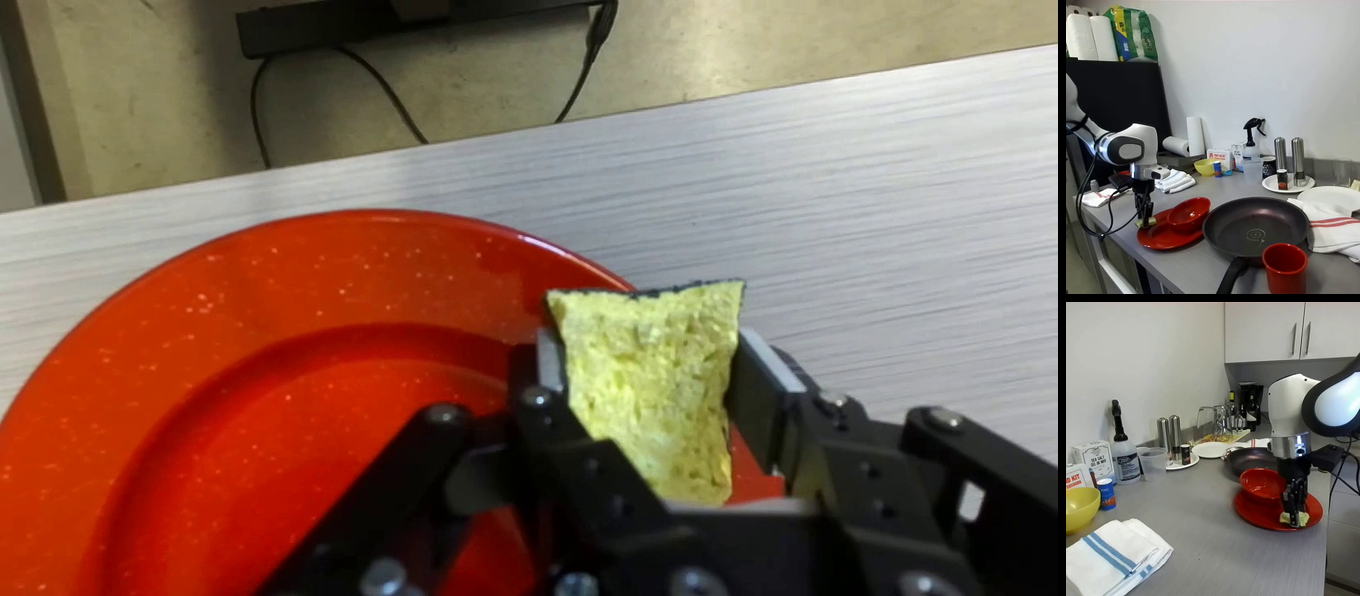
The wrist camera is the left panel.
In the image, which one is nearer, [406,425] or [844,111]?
[406,425]

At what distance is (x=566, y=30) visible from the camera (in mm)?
1058

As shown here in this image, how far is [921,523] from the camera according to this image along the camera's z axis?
86 millimetres

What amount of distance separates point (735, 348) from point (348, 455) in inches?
4.62

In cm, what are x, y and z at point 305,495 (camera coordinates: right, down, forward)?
(-6.8, 6.1, 18.7)

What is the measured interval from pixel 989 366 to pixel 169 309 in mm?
255

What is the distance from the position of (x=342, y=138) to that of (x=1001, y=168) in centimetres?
102.7

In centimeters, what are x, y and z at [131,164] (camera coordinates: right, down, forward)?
(-68.9, -23.1, 105.6)

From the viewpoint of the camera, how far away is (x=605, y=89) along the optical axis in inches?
42.47

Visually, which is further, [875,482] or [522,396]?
[522,396]

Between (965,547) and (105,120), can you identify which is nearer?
(965,547)

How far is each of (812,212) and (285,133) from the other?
1043 millimetres

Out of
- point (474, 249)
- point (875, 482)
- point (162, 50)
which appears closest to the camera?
point (875, 482)

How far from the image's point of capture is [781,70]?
1.08 meters

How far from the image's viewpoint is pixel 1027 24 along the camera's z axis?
109.2 cm

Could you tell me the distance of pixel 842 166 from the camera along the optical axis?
0.637ft

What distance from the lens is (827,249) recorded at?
0.20 m

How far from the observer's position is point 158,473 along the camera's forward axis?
176 mm

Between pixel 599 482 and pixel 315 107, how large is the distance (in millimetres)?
1100

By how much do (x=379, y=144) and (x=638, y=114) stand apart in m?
0.96

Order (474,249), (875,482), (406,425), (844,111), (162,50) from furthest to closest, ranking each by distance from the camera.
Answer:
(162,50)
(844,111)
(474,249)
(406,425)
(875,482)

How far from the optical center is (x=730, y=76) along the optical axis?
1.08 metres

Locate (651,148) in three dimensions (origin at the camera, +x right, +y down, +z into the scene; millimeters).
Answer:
(39, -47, 191)
